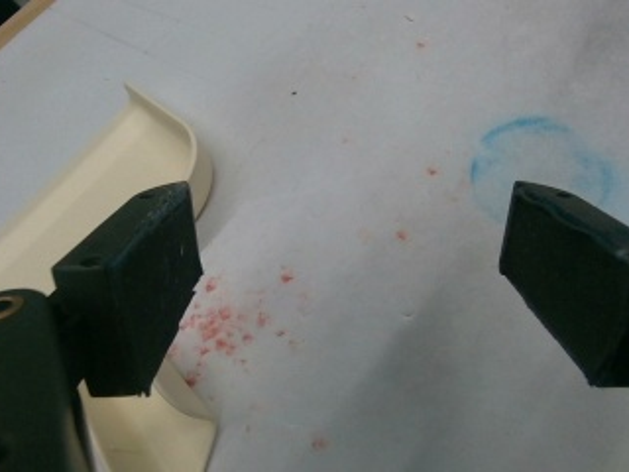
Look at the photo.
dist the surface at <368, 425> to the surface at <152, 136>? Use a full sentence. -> The surface at <368, 425> and the surface at <152, 136> sit about 176mm from each other.
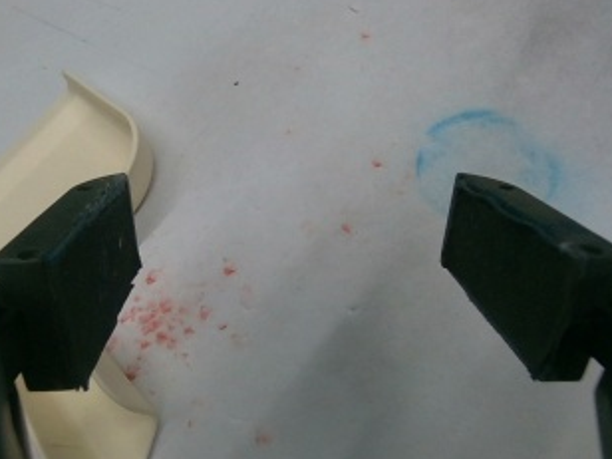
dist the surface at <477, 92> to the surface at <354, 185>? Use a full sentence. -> The surface at <477, 92> and the surface at <354, 185> sit about 61mm from each other.
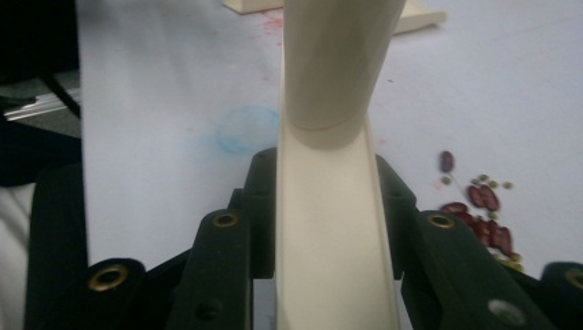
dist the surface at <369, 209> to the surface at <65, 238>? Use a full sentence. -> The surface at <369, 209> and the surface at <65, 238> sit about 212mm from each other.
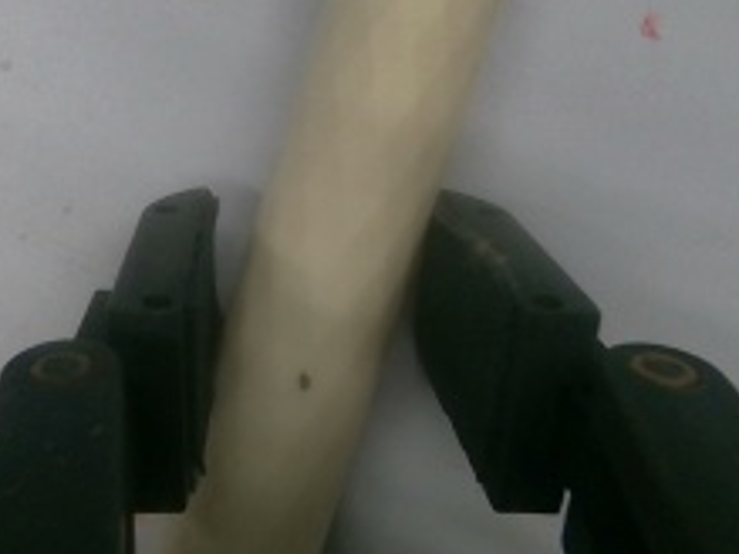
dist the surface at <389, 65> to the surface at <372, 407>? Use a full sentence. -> The surface at <389, 65> and the surface at <372, 407> sit about 52mm from each other.
